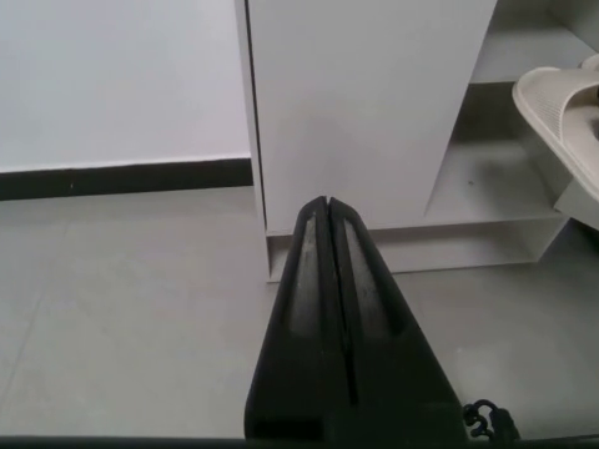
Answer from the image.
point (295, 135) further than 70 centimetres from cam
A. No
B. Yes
A. No
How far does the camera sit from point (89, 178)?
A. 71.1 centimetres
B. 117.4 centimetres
A. 71.1 centimetres
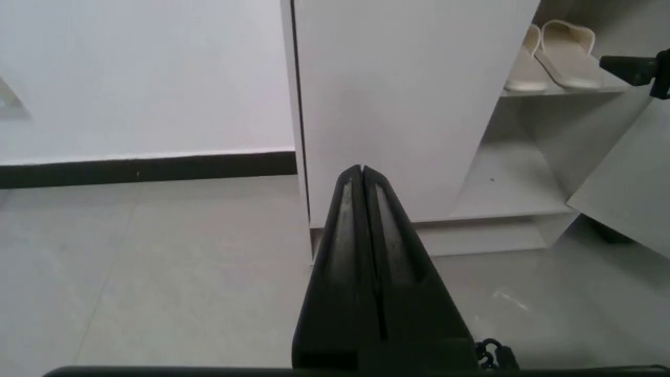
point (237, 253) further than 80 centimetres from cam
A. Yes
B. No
B. No
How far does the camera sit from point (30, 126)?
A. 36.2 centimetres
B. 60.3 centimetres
B. 60.3 centimetres
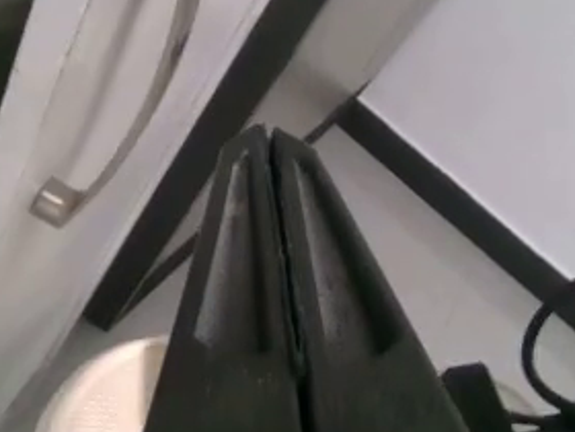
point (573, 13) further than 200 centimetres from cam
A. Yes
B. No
B. No
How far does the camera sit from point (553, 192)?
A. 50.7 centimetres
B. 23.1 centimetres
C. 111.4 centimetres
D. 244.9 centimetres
C. 111.4 centimetres
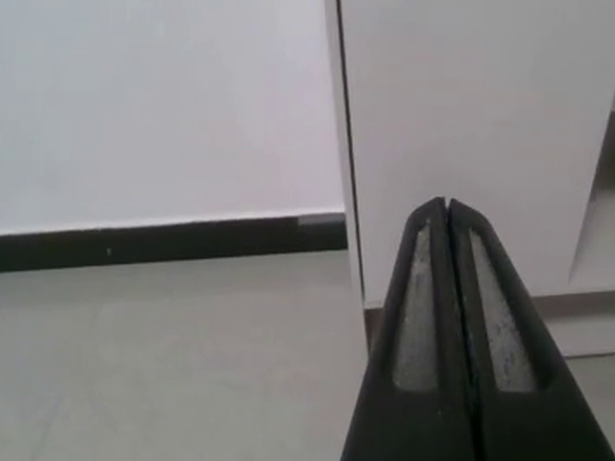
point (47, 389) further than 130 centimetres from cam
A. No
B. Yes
A. No
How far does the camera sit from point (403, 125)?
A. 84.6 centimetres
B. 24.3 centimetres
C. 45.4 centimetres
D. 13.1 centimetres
C. 45.4 centimetres
